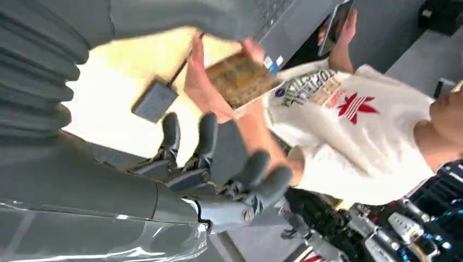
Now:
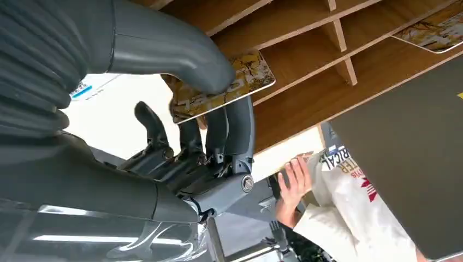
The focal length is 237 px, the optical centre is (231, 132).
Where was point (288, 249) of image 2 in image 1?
[310, 232]
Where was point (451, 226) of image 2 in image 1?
out of view
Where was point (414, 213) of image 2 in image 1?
out of view
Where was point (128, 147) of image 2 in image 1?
out of view
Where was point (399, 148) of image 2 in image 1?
out of view
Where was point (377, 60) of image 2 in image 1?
out of view
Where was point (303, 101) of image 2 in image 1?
out of view
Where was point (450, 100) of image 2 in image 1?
out of view
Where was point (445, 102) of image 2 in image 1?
out of view
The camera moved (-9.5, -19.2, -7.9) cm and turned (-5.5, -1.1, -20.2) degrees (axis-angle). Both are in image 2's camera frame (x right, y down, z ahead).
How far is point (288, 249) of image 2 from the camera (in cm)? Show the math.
In image 1: (310, 232)
Lens distortion: small
Corrected for the turn = (310, 232) rotated by (5.5, 1.1, 20.2) degrees = (278, 228)
Shift in y = 228 − 249 = -21 px
Pixels from centre = 228 − 132 = 96 px
Depth = (focal length × move down − pixels from centre × move ahead) ÷ shift = (237 × (-19.2) − 96 × (-7.9)) ÷ (-21) = (-4550.4 − (-758.4)) ÷ (-21) = -3792 ÷ (-21) = 180.6 cm
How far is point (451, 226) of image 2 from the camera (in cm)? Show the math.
In image 1: out of view, so can't triangulate
Estimated depth ≈ 21.6 cm
